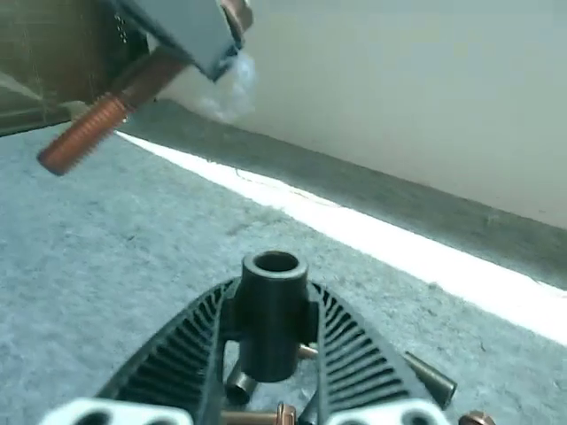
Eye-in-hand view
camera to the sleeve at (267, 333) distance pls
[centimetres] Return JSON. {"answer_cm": 11}
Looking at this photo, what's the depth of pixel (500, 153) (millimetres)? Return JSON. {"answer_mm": 433}
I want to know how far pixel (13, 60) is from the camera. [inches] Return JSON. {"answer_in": 23}
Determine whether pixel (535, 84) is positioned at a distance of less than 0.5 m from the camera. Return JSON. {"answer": true}
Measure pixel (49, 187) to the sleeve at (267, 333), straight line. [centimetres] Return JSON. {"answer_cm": 45}
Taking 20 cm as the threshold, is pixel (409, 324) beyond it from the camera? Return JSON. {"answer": true}
